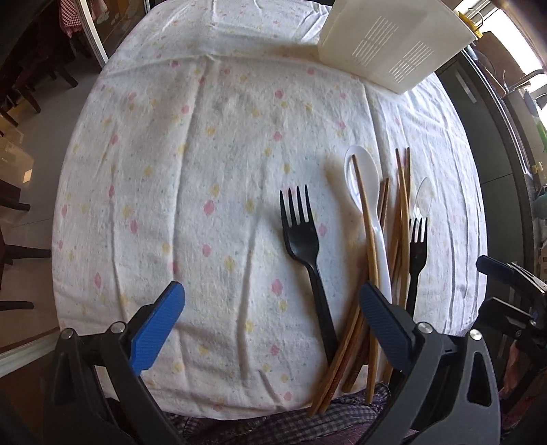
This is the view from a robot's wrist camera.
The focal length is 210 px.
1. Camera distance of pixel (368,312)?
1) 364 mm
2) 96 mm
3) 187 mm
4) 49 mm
2
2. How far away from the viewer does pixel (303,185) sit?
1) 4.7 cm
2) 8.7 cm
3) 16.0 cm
3
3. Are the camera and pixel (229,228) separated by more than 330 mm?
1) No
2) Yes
1
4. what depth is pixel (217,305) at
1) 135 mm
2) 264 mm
1
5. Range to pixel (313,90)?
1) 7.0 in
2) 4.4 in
1
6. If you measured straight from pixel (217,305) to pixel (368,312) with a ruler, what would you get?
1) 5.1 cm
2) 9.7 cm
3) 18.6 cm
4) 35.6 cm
2
